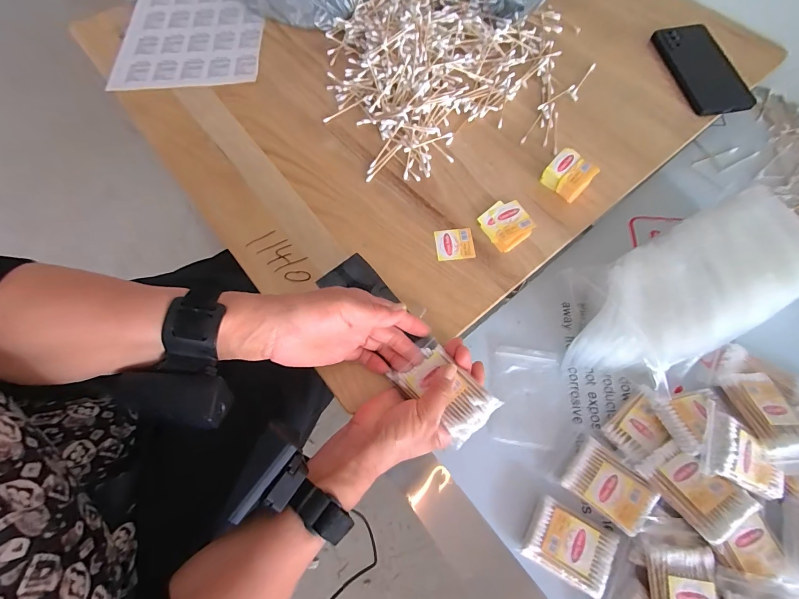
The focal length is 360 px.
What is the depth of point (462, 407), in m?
0.326
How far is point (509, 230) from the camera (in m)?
0.412
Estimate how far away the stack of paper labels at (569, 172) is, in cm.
42.4
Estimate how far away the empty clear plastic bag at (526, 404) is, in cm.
39.8
